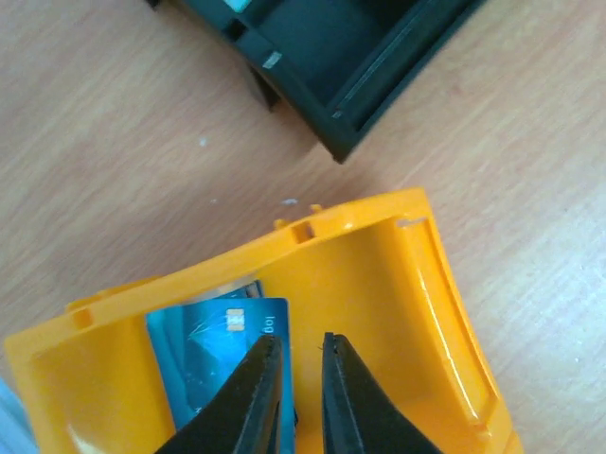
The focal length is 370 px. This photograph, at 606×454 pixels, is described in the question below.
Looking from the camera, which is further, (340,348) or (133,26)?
(133,26)

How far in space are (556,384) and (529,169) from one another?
116 millimetres

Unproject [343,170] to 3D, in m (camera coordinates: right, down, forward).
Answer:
(0.024, -0.030, 0.206)

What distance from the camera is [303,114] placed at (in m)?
0.150

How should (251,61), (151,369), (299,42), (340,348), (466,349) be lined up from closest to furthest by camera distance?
(340,348), (251,61), (466,349), (151,369), (299,42)

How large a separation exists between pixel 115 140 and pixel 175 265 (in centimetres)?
8.2

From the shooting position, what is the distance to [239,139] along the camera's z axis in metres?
0.211

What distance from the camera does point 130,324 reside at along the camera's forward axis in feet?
0.596

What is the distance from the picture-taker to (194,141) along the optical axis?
0.213 m

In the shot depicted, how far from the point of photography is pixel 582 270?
19.6 centimetres

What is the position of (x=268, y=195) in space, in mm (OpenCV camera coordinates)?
(-18, -16, 210)

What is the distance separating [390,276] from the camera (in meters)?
0.200

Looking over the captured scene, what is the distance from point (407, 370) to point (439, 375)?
39mm

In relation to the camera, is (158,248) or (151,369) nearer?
(151,369)

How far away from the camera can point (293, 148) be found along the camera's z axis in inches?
8.21

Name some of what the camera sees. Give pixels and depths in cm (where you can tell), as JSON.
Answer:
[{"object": "yellow divided bin", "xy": [399, 284]}, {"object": "blue credit card", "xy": [214, 345], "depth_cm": 18.4}]

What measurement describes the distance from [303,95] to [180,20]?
4.78 inches

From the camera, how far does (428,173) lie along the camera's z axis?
202 millimetres
